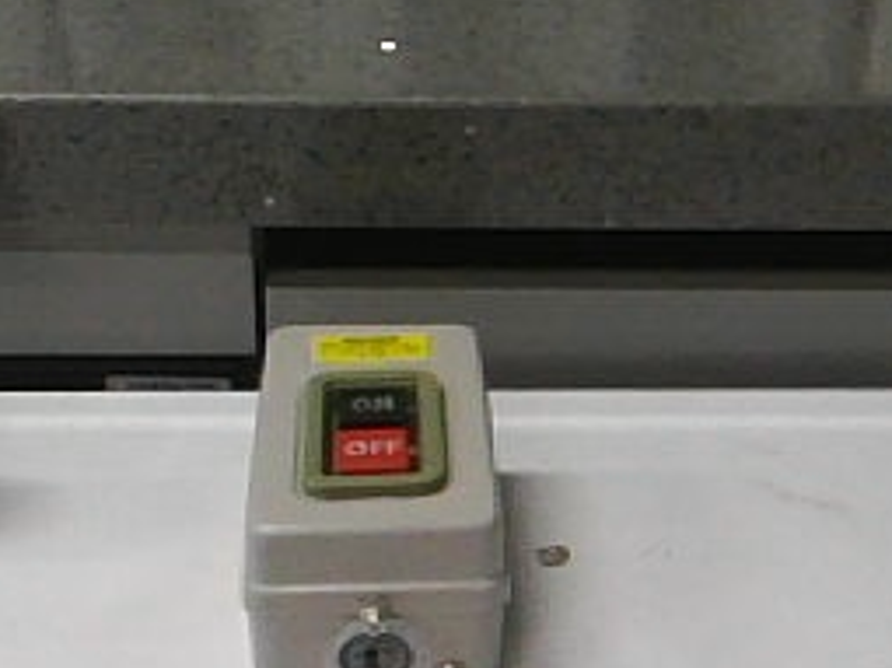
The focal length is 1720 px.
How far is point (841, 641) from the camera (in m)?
0.422
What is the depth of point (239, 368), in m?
0.537
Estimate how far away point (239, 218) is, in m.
0.498
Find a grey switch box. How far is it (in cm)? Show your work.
Location: (372, 529)
Edges: (250, 514), (501, 514)
Size in the image = 501 - 250 = 251 px
Real size ~ 5.6 cm
Distance = focal length * real size / size in the image = 1720 * 5.6 / 251 = 38.4 cm
